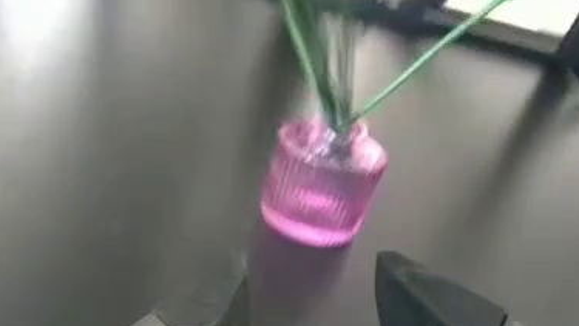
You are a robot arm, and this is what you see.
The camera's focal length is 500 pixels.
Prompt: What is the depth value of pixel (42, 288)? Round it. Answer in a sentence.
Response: Measured from the camera, pixel (42, 288) is 26 centimeters away.

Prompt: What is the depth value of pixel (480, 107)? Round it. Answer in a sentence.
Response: Measured from the camera, pixel (480, 107) is 54 centimeters away.

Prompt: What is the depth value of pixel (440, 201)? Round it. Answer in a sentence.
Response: Measured from the camera, pixel (440, 201) is 40 centimeters away.

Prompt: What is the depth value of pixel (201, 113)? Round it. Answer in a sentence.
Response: Measured from the camera, pixel (201, 113) is 42 centimeters away.

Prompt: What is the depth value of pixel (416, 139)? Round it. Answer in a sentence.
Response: Measured from the camera, pixel (416, 139) is 46 centimeters away.

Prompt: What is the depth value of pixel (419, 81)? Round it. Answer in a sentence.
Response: Measured from the camera, pixel (419, 81) is 55 centimeters away.

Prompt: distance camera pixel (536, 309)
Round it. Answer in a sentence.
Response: The distance from the camera to pixel (536, 309) comes out to 33 centimeters.

